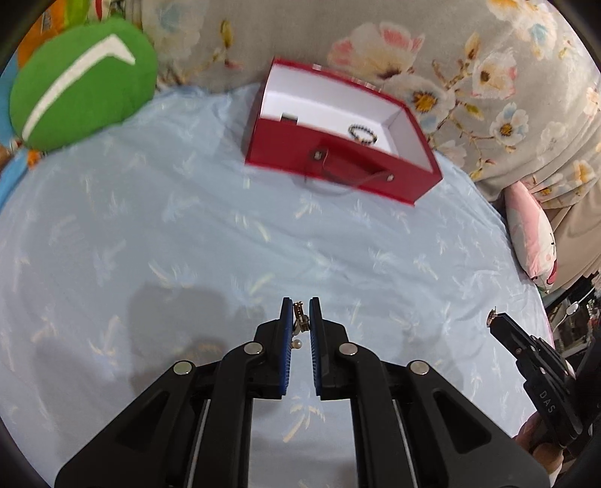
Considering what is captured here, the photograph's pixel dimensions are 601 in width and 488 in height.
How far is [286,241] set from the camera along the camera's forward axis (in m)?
0.261

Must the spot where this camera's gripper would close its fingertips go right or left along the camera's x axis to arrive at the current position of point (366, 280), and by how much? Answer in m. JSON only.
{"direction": "right", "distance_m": 0.079}

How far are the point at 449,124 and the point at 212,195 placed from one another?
627 mm

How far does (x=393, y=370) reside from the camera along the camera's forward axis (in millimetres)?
69

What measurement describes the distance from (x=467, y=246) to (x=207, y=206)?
507 mm

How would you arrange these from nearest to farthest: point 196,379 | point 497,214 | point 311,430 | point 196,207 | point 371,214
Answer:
point 196,379, point 311,430, point 196,207, point 371,214, point 497,214

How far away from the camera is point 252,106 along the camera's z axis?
0.392 m

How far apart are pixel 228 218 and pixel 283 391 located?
0.218 meters

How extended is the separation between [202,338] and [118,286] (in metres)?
0.099

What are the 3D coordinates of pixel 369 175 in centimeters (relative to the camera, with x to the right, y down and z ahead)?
(11.1, -11.0, 35.1)

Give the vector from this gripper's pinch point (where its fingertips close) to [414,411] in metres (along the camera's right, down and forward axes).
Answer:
(0.033, 0.014, -0.083)

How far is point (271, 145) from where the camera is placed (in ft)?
0.996

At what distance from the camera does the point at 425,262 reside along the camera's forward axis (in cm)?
32.8

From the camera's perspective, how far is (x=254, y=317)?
20.2 cm

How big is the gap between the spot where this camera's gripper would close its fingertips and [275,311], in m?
0.089

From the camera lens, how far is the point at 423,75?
1.208 ft

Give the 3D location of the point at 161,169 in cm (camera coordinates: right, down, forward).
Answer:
(-19.2, -10.3, 26.7)

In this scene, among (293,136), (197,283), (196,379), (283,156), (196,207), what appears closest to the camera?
(196,379)

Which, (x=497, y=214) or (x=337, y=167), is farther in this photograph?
(x=497, y=214)

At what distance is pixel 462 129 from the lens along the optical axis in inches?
18.76

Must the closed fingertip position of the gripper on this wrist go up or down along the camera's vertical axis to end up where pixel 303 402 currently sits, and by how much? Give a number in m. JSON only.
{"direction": "down", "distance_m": 0.104}

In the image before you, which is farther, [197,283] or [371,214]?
[371,214]

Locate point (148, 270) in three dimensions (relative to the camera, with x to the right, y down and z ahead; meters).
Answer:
(-0.149, 0.026, 0.190)

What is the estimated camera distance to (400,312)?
25.5 cm

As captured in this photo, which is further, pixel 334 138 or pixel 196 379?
pixel 334 138

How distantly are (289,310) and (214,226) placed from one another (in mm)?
170

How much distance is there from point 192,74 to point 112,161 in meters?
0.290
